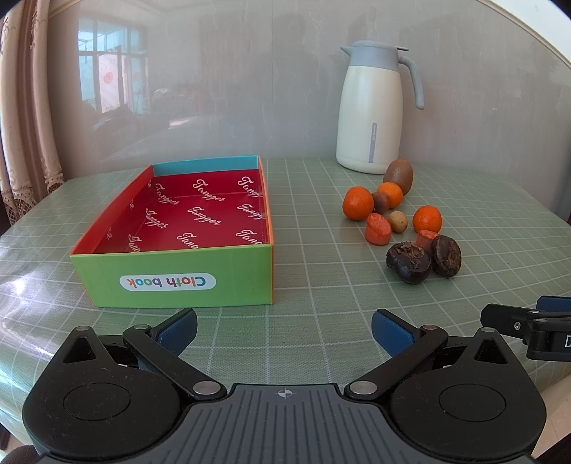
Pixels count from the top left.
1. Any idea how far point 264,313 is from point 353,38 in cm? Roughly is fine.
58 centimetres.
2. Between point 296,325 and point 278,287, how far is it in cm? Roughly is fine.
5 centimetres.
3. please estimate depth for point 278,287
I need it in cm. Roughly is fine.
23 centimetres.
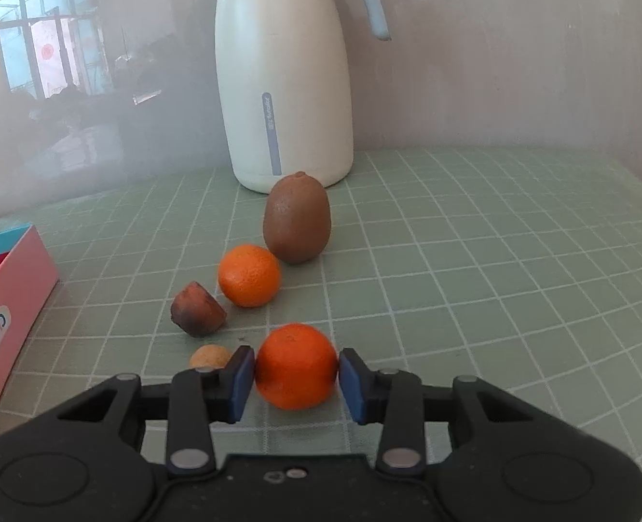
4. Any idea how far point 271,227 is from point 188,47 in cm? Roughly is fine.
29 centimetres.
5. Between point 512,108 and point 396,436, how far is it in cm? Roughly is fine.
50 centimetres.
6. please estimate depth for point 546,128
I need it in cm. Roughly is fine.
43 centimetres.
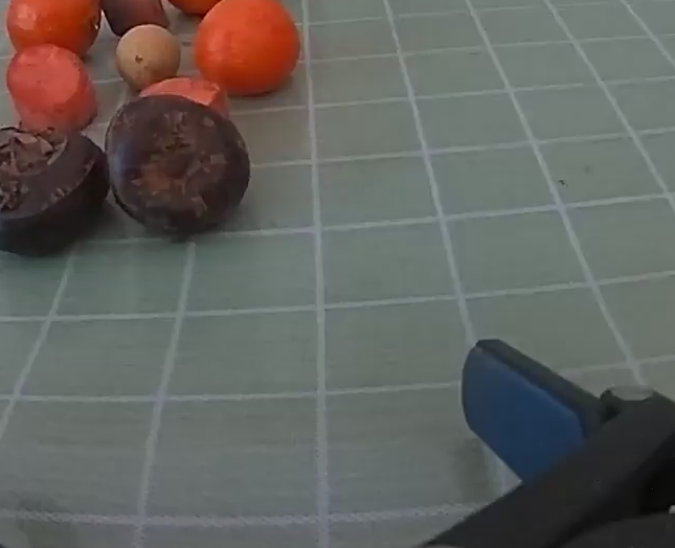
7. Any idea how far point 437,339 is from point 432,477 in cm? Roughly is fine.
4 centimetres.
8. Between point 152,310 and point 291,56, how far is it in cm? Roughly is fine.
12 centimetres.
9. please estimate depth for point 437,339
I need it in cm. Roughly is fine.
19 centimetres.
